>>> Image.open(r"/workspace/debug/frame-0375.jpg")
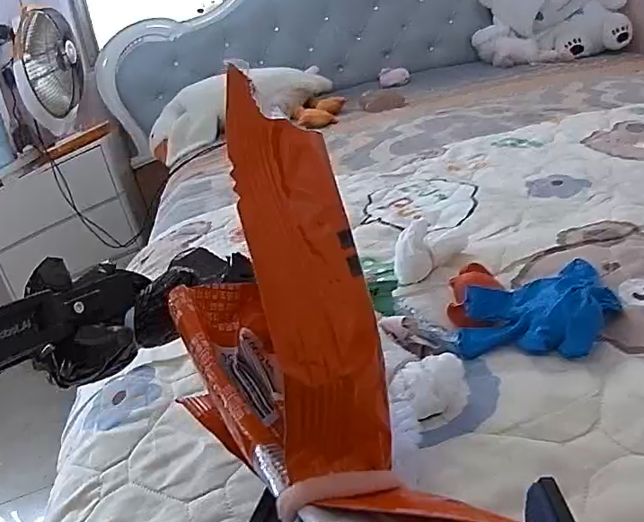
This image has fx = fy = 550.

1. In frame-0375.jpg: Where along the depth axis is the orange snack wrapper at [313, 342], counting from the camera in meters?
0.104 meters
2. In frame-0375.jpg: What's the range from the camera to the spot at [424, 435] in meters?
0.303 meters
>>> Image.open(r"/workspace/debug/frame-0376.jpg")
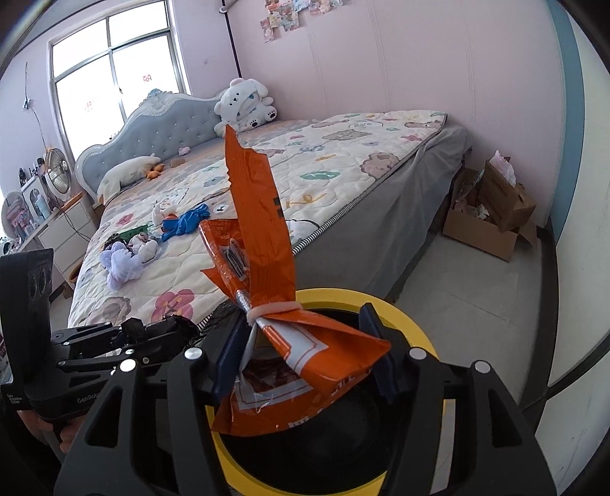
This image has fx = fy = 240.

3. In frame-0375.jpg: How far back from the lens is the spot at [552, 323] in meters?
0.339 meters
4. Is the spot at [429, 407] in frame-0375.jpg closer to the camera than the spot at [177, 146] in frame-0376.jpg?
yes
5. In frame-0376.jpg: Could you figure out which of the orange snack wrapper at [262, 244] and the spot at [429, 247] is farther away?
the spot at [429, 247]
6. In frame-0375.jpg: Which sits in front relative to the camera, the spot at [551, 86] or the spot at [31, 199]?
the spot at [551, 86]
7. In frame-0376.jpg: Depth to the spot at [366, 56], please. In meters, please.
1.189 meters
